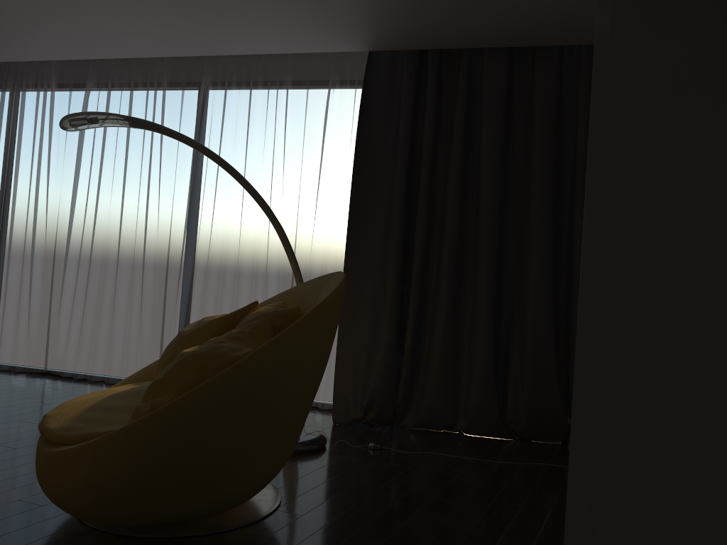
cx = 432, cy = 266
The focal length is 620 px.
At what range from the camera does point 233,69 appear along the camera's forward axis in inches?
194

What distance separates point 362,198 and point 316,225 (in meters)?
0.57

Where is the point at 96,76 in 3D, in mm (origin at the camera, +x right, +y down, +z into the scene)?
(-2827, -1600, 5257)

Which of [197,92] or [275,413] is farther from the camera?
[197,92]

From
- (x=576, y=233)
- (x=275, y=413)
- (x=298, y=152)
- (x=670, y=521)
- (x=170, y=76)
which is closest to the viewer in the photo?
(x=670, y=521)

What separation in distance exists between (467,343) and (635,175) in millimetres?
3539

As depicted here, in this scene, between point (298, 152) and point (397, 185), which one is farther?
point (298, 152)

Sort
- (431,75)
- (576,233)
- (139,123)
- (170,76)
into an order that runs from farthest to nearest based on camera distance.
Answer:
(170,76), (431,75), (576,233), (139,123)

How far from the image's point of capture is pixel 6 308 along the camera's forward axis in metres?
5.31

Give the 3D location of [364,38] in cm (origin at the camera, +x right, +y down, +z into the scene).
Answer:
(-43, -144, 394)

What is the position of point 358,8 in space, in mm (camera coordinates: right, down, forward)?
(-416, -1452, 3522)

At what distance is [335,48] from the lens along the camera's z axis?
4.15 m

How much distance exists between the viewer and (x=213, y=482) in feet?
6.73

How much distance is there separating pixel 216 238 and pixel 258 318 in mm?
2577

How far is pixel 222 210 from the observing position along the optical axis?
492cm

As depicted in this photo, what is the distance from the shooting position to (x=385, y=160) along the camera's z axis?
14.0 feet

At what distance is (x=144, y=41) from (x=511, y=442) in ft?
12.0

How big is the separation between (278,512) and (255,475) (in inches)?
18.0

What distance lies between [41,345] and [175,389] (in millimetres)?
3968

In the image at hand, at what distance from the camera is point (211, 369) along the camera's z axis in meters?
2.08

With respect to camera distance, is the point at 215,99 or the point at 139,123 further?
the point at 215,99

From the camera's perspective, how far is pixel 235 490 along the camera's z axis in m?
2.14

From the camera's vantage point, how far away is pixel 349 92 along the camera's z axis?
15.6 feet
